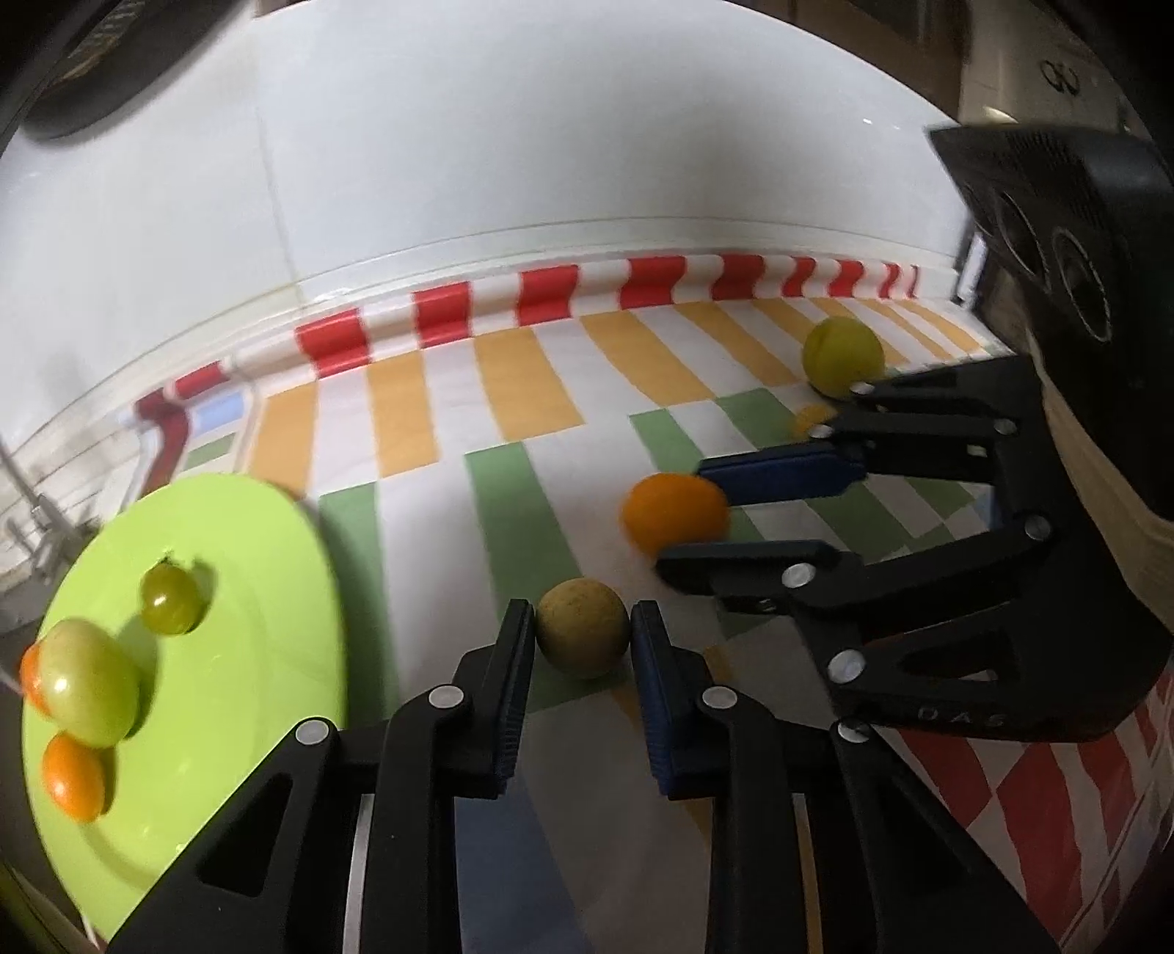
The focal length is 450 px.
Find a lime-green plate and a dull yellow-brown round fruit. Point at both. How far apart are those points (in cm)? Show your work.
Lime-green plate: pixel (226, 687), depth ≈ 11.0 cm
Dull yellow-brown round fruit: pixel (580, 614), depth ≈ 11.5 cm
Difference across the image ≈ 12.8 cm
Depth difference = 11.5 − 11.0 = 0.5 cm
Distance = √(difference across the image² + depth difference²) = √(12.8² + 0.5²) = 12.8 cm
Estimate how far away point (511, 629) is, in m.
0.105
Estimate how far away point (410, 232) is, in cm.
22.1
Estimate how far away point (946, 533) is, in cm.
16.1
